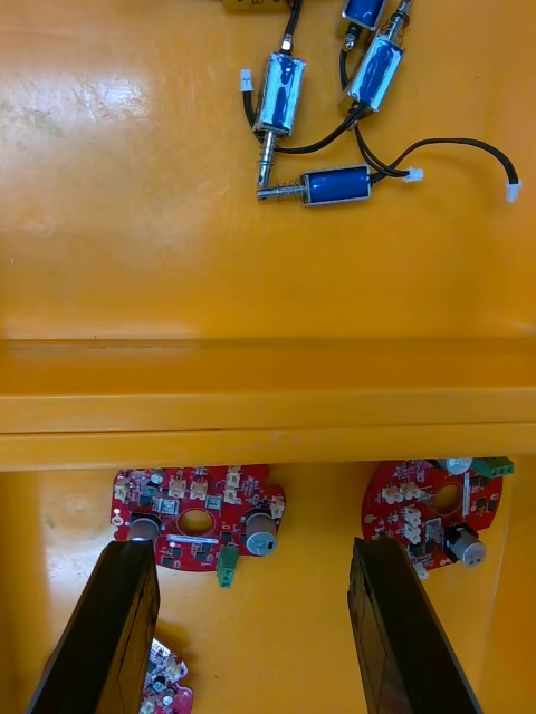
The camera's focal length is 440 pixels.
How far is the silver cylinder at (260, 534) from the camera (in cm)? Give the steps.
True size: about 1.5 cm
Endpoints: (246, 534), (275, 534)
Size in the image = 275 - 246 = 29 px
Distance = focal length * true size / size in the image = 440 * 1.5 / 29 = 22.8 cm
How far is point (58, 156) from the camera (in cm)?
19.6
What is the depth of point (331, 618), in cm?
27.1
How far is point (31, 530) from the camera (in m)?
0.240
